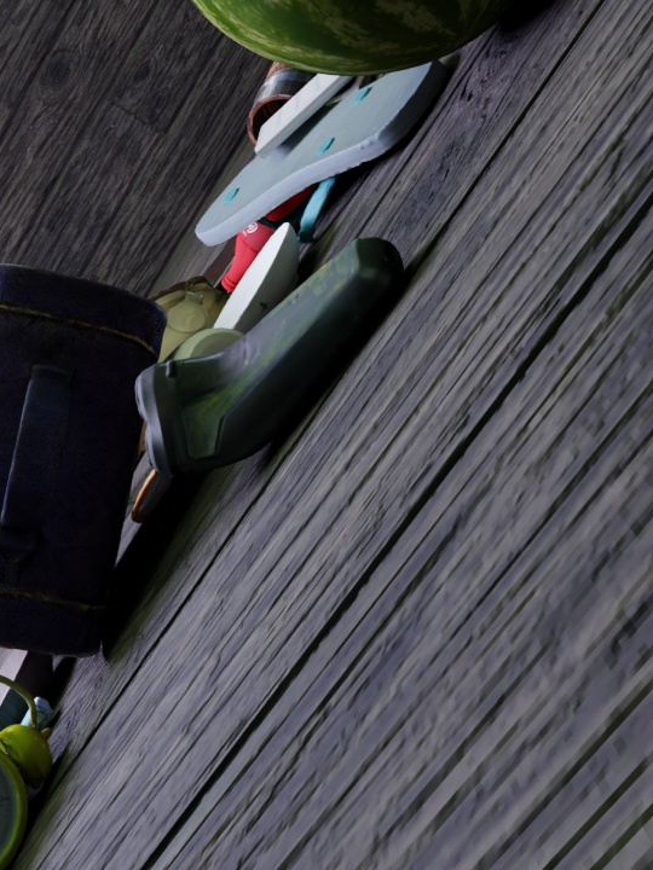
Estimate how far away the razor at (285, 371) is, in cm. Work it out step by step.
Edges: (145, 432), (403, 270)
Real span across the line of sight ≈ 13.6 cm
Span in the image = √((403 − 145)² + (432 − 270)²) = 305 px
Focal length ≈ 1110 px
Distance = focal length × real span / span in the image = 1110 × 13.6 / 305 = 49.5 cm
